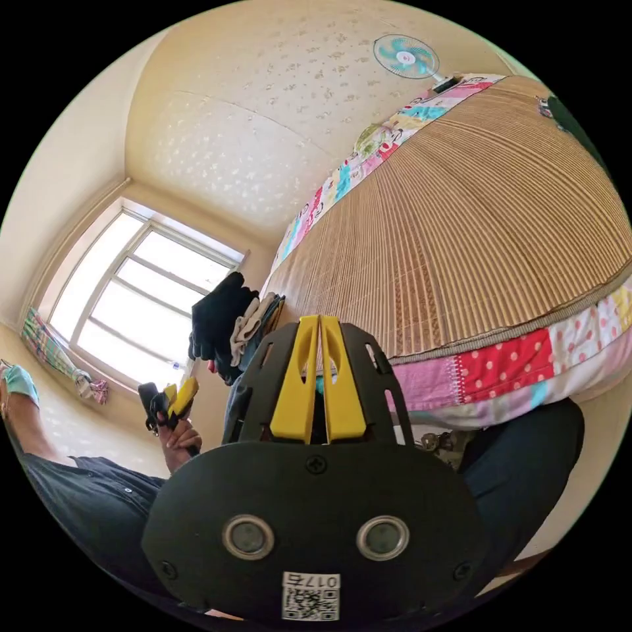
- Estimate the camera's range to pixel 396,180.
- 42.3 cm
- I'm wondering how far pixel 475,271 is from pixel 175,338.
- 202.7 cm
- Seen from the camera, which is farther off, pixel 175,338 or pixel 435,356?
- pixel 175,338
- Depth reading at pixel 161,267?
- 157.8 cm
